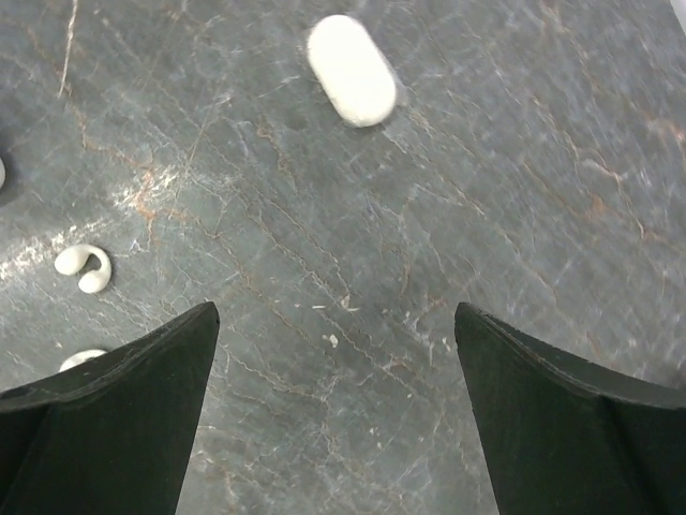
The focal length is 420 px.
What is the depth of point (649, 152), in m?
0.31
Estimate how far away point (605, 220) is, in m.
0.30
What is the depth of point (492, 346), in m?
0.11
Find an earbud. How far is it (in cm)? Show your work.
Position in the image: (72, 258)
Endpoints: (65, 249), (107, 282)
Span in pixels = √((107 - 65)² + (282 - 249)²) = 53 px
True span ≈ 2.7 cm
Depth = focal length · true span / span in pixels = 420 · 2.7 / 53 = 21.4 cm
